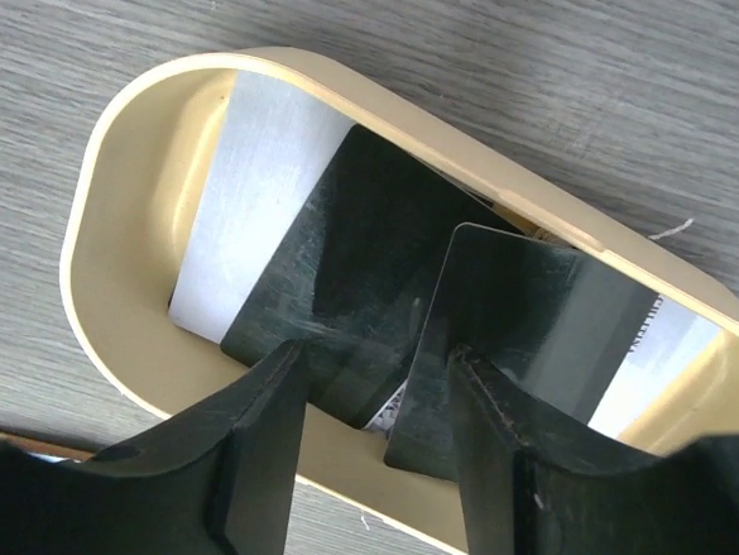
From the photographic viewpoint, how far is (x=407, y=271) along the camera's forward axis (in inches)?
5.95

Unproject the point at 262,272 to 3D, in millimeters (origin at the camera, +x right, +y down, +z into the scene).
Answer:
(-31, -1, 158)

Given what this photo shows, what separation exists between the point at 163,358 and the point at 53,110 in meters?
0.080

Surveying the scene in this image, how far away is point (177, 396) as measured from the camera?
156 mm

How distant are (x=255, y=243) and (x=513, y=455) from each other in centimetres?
10.1

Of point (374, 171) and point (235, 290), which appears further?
point (235, 290)

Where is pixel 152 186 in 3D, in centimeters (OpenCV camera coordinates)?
(-6.0, -2.5, 15.2)

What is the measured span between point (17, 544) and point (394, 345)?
0.125 meters

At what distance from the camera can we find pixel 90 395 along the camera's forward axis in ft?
0.704

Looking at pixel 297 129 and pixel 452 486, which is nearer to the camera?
pixel 297 129

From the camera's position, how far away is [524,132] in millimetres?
146

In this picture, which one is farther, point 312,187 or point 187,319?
point 187,319

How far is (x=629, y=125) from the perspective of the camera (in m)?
0.141

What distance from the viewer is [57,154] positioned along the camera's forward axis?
0.559 feet

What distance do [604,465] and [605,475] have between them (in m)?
0.024

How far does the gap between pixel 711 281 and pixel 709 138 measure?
37mm

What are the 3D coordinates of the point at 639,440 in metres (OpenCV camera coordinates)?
(0.089, 0.053, 0.175)

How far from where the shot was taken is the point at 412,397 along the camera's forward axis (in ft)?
0.537

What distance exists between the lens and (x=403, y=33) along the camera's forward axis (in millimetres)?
140

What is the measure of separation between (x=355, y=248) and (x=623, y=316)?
0.254ft

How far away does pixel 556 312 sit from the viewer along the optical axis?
0.487ft
